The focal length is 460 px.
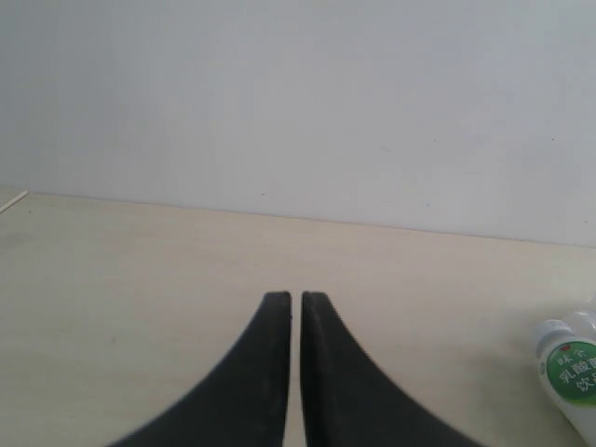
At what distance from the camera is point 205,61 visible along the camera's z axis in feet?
1.972

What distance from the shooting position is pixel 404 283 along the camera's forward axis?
56.4 cm

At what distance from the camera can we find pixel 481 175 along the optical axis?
0.663 meters

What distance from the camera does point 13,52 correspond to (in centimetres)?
60.5

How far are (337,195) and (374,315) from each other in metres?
0.231

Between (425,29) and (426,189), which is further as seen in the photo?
(426,189)

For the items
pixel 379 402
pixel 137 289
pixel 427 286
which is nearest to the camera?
pixel 379 402

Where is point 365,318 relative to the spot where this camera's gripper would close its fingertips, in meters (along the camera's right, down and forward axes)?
(0.073, 0.092, 0.373)

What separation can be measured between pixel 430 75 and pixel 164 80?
35.1 cm

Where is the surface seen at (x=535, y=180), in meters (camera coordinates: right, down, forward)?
(0.342, -0.033, 0.663)

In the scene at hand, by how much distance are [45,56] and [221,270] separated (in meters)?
0.366

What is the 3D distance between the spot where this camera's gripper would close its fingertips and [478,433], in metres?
0.325

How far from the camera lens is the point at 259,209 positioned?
702 mm

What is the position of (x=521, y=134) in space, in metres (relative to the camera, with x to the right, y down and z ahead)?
(0.307, -0.093, 0.632)

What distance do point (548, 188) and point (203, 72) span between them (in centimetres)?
51.3

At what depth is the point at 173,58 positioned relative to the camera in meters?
0.600

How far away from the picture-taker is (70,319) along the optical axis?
0.445 meters

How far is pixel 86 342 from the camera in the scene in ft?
1.375

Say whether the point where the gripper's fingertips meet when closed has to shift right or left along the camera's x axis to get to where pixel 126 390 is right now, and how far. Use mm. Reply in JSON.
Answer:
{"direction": "left", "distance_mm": 139}

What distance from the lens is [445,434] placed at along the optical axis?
61 mm

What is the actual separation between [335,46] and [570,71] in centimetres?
30.1

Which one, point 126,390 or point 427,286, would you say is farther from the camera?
point 427,286

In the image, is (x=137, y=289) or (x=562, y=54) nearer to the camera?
(x=137, y=289)

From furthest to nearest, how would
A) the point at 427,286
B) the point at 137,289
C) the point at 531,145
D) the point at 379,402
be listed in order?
the point at 531,145
the point at 427,286
the point at 137,289
the point at 379,402

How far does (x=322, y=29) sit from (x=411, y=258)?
322 millimetres

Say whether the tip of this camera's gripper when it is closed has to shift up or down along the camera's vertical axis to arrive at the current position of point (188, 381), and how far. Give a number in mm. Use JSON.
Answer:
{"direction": "down", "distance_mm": 118}

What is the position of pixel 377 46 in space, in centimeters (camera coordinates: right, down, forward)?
(10.3, -19.9, 58.4)
